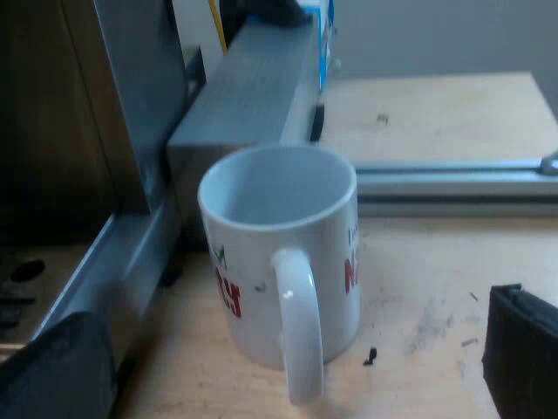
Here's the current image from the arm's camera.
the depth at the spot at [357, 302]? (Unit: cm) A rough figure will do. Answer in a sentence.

The camera is separated from the spot at [357, 302] by 30 cm.

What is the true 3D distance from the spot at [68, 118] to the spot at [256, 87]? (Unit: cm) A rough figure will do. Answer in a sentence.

The 3D distance between the spot at [68, 118] and the spot at [256, 87] comes to 16 cm.

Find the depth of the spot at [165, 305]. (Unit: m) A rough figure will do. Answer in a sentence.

The depth of the spot at [165, 305] is 0.35 m.

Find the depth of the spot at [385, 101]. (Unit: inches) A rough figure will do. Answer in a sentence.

The estimated depth of the spot at [385, 101] from the camera is 22 in.

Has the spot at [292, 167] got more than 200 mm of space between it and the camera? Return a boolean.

True

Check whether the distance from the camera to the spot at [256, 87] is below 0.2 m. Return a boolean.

False

